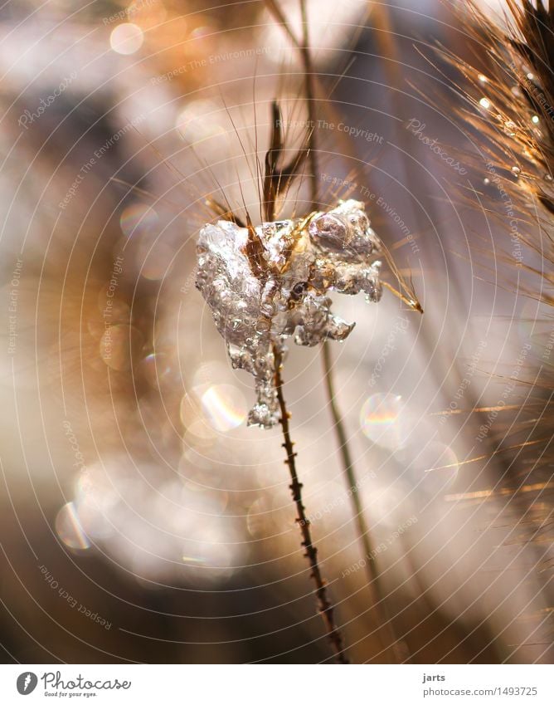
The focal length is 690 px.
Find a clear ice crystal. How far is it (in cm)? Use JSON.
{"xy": [284, 287], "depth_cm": 8.9}
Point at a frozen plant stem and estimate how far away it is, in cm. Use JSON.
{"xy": [305, 522], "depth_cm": 10.4}
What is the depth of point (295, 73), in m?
0.11
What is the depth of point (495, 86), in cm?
10.0
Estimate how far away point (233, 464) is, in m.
0.11
